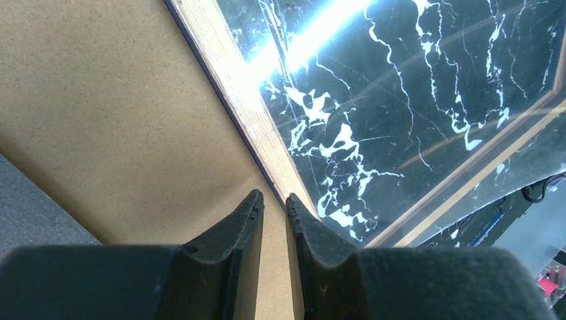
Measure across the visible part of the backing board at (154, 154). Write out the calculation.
Physical size ~ 8.7 cm
Edge pixels: (63, 207), (226, 114)
Apparent size = sqrt((226 - 63)**2 + (207 - 114)**2) = 188 px
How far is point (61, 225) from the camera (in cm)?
12.9
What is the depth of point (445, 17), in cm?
20.0
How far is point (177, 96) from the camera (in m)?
0.134
